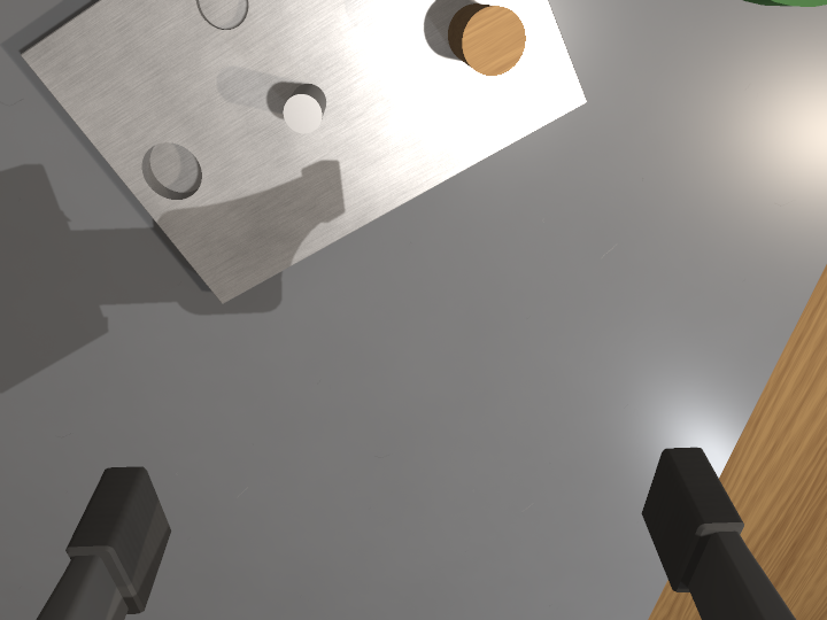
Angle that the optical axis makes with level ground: 62°
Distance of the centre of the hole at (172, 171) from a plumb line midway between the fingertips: 10.2 centimeters
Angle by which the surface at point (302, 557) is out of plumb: 90°
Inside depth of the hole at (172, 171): 1.3 centimeters
